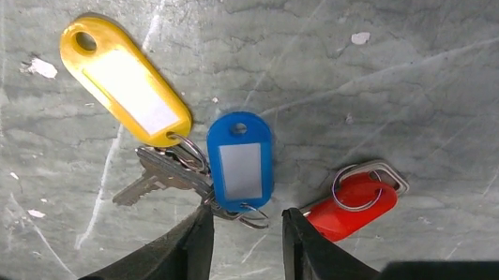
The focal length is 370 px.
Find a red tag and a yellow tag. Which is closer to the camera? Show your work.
Red tag: at (354, 207), depth ≈ 13.9 cm
Yellow tag: at (125, 85), depth ≈ 11.5 cm
Comparison: 11.5 < 13.9
Answer: yellow tag
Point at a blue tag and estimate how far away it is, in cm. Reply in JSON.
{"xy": [240, 162], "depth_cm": 13.4}
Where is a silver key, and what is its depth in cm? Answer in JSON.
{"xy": [156, 178], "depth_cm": 15.0}
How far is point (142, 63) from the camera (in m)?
0.110
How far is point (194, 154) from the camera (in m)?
0.138
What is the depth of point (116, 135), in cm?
13.6
